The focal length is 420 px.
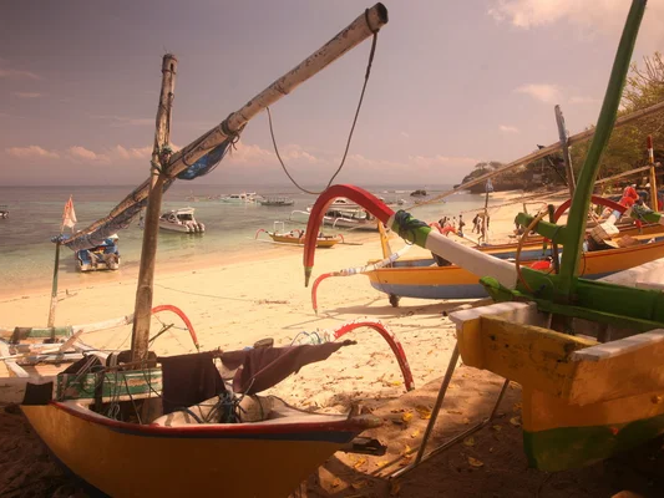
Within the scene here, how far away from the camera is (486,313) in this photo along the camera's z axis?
2569 millimetres

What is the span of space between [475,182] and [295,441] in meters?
4.61

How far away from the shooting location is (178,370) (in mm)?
3976

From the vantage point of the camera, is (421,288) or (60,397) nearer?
(60,397)

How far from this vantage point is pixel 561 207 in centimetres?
527

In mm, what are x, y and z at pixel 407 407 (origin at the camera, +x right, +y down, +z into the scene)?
(853, 1786, 4771)

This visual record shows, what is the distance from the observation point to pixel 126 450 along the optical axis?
309 centimetres

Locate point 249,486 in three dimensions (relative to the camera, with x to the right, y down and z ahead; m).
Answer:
(-0.59, 1.71, 3.03)

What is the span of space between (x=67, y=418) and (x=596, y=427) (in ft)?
12.8

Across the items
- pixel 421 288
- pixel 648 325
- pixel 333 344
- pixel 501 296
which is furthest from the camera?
pixel 421 288

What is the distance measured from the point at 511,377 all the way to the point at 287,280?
15.2m

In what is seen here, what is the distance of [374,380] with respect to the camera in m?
5.84

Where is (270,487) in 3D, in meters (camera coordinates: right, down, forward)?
(-0.45, 1.74, 3.07)

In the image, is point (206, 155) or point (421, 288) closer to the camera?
point (206, 155)

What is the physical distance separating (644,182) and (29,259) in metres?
37.5

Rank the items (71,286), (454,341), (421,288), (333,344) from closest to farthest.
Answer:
(333,344) → (454,341) → (421,288) → (71,286)

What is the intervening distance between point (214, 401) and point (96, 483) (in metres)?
1.17

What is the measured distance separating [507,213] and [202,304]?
42.9 m

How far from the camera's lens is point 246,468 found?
296 cm

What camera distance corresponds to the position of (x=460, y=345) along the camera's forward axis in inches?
94.5

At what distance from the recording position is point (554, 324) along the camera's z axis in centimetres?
313

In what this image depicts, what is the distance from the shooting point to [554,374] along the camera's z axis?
2104 mm

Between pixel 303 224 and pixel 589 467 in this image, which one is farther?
pixel 303 224
